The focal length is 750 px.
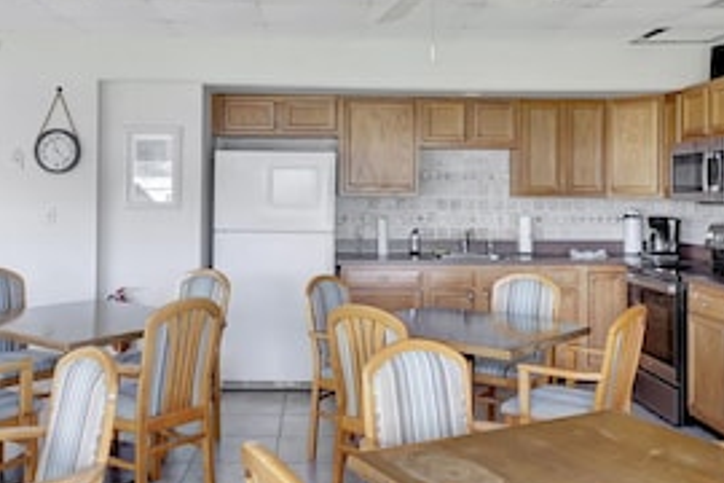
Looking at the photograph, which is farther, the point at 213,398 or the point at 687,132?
the point at 687,132

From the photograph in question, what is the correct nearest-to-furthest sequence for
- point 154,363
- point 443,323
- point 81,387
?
point 81,387
point 154,363
point 443,323

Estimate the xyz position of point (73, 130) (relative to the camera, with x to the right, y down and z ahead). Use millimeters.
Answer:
(-2031, -793, 5156)

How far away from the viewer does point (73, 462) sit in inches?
84.6

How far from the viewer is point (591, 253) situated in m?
6.10

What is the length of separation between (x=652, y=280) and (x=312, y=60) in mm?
2742

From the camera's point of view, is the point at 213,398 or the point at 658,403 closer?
the point at 213,398

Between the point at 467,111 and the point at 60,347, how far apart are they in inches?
146

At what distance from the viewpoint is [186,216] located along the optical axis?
5.34 metres

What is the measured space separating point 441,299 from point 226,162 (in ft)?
6.04

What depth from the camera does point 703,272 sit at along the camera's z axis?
507 cm

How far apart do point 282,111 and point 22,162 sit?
1.92 metres

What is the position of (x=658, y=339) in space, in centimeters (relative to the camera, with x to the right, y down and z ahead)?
(189, 61, 491)

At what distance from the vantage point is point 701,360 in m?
4.49

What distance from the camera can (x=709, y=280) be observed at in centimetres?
454

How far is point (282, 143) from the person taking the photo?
5.80 m

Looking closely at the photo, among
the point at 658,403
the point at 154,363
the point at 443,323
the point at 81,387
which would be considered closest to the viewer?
the point at 81,387

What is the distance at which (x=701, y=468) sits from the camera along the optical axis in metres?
1.94

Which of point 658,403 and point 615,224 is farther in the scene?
point 615,224

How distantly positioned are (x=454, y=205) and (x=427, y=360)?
12.8 ft

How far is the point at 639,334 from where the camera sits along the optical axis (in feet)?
10.4

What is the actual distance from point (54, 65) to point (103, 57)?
34 centimetres

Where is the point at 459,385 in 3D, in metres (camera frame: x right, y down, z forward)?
(0.31, 0.45, 2.45)
